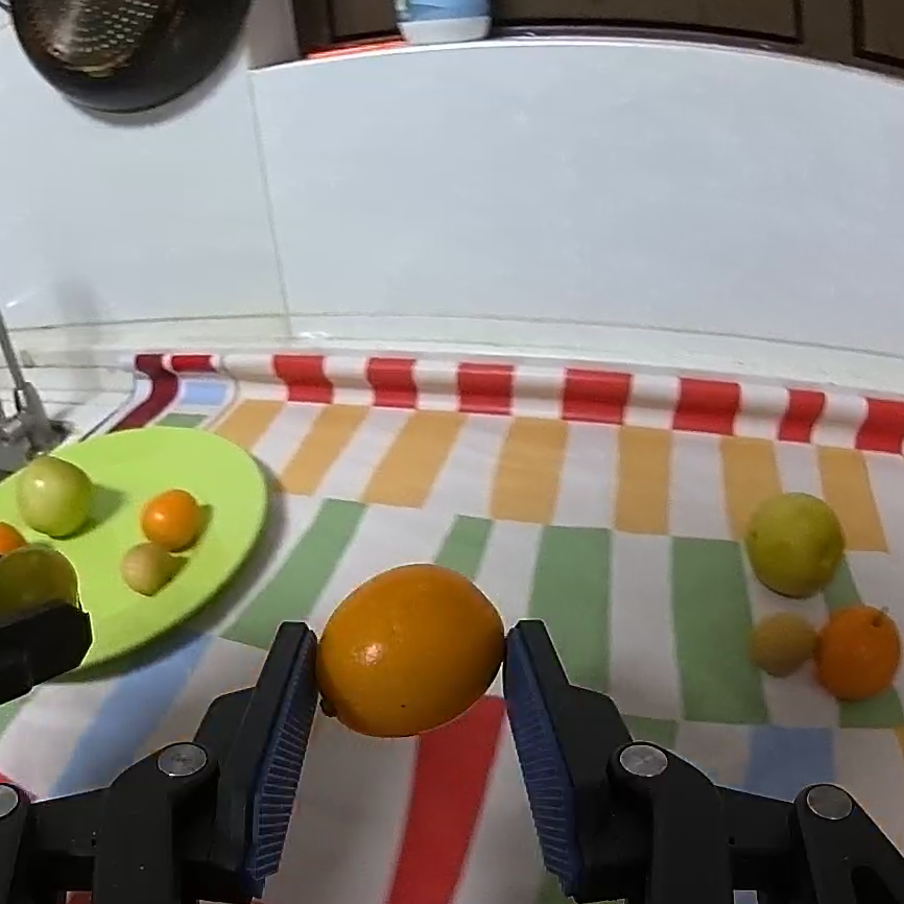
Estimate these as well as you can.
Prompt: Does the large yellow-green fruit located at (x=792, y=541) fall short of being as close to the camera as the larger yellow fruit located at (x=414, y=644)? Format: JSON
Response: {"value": "yes"}

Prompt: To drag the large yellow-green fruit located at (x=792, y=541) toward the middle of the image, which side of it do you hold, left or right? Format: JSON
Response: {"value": "left"}

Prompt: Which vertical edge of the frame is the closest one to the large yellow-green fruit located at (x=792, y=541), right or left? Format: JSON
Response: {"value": "right"}

